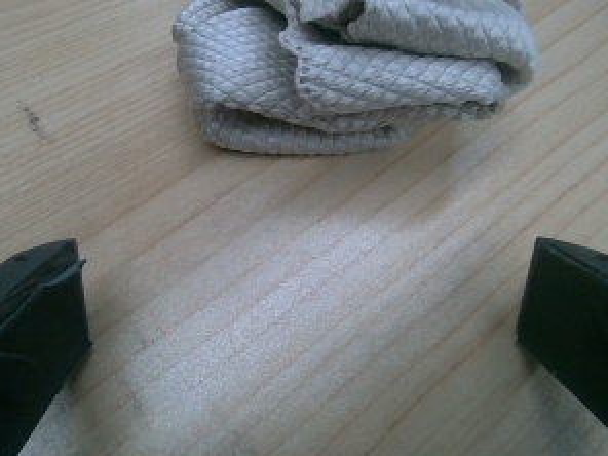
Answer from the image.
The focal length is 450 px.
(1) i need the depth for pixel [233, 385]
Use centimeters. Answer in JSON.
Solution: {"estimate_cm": 9.2}
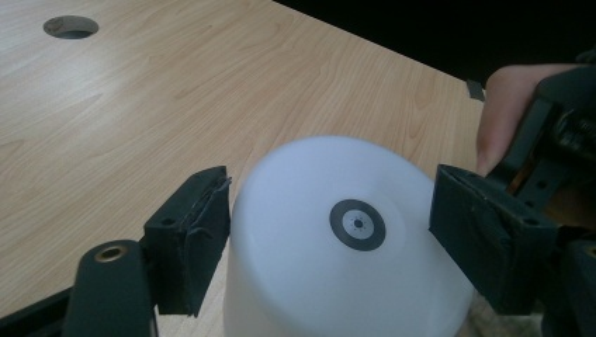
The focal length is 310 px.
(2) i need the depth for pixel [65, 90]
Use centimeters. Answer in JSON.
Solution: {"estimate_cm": 26.8}
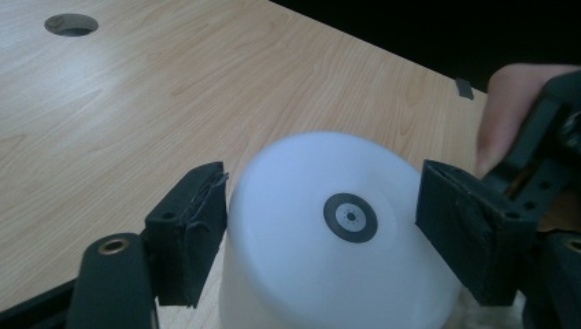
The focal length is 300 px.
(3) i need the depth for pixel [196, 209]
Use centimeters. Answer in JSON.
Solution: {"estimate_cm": 7.5}
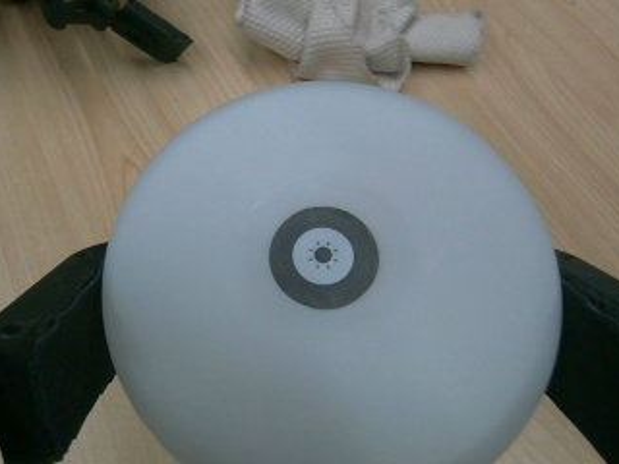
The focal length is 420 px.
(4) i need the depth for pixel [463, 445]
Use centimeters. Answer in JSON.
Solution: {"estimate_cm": 6.3}
